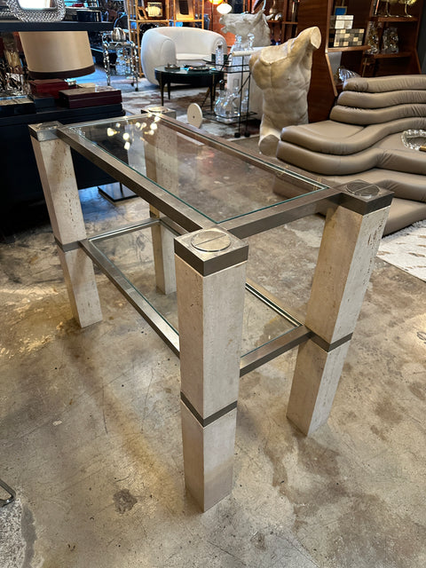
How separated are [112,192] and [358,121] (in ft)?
6.58

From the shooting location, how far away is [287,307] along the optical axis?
1277 millimetres

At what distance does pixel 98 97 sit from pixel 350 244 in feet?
6.86

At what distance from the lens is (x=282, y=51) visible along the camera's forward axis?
11.3 ft

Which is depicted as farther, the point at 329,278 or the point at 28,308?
the point at 28,308

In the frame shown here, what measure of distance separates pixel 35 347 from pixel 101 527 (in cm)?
86

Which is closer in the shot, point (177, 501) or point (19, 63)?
point (177, 501)

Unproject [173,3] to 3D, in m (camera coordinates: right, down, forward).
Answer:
(-0.74, -5.22, 7.50)

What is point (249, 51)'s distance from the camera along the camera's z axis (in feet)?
14.6

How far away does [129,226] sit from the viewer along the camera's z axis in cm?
175

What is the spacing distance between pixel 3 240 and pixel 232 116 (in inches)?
133

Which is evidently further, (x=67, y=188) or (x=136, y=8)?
(x=136, y=8)

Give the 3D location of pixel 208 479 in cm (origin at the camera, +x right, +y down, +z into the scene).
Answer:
(-1, 54, 111)

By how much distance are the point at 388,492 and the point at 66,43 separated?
2.49 m

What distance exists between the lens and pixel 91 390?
1.56 metres

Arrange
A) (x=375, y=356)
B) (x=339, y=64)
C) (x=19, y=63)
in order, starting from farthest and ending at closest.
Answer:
(x=339, y=64), (x=19, y=63), (x=375, y=356)

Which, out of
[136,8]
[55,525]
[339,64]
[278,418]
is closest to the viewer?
[55,525]

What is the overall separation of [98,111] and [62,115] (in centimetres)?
23

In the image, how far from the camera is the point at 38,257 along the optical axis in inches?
93.1

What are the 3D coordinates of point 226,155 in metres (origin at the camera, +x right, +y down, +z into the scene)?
(0.04, -0.39, 1.21)

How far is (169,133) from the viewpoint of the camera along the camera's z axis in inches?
54.1

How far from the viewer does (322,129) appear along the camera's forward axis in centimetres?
308

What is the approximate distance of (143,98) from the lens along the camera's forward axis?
6000mm
